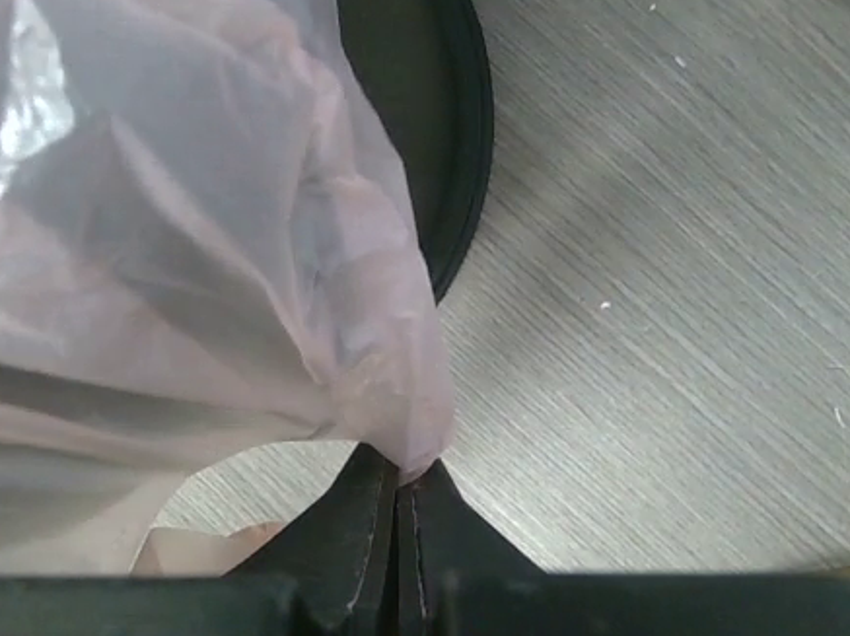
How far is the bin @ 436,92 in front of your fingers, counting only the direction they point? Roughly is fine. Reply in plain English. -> Counting only the direction the gripper points, the bin @ 436,92 is ahead of the jaw tips by 17 cm.
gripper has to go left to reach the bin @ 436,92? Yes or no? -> no
